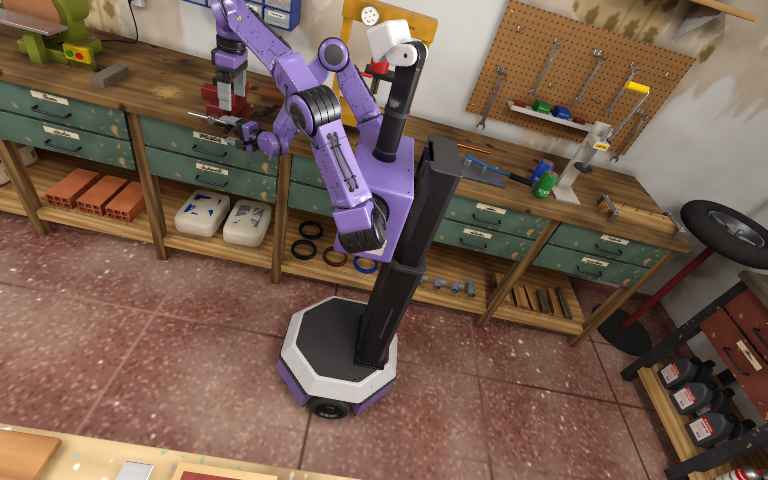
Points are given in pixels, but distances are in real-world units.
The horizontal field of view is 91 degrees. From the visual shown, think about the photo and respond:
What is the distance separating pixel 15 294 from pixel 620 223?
105.29 inches

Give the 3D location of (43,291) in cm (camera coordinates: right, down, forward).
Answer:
(-153.4, 23.2, 169.5)

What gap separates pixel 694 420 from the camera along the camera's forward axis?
5.843 ft

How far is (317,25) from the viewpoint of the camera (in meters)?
1.713

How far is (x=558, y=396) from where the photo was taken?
1966 millimetres

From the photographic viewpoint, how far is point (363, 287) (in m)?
2.020

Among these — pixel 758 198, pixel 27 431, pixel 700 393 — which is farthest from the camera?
pixel 758 198

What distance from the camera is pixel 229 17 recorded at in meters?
0.843

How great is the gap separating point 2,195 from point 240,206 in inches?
43.09

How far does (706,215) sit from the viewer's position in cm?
187.0

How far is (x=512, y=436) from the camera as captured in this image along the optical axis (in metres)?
1.743

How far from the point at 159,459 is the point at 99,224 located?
1.594 meters

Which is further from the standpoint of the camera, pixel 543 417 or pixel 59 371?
pixel 543 417

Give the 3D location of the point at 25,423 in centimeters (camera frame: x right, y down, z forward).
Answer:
(-126.7, 64.9, 133.0)

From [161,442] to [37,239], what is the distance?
4.201 feet

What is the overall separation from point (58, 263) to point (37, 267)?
7.7 centimetres

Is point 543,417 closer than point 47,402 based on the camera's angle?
No

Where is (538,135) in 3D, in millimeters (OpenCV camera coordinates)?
(816, -552, 1987)

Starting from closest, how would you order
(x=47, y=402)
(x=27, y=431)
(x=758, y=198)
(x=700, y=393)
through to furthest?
(x=27, y=431)
(x=47, y=402)
(x=700, y=393)
(x=758, y=198)

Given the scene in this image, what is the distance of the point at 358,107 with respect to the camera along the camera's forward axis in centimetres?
119.5

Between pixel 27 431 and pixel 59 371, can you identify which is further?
pixel 59 371

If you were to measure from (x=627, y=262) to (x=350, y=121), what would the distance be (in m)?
1.445

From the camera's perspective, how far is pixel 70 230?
77.57 inches
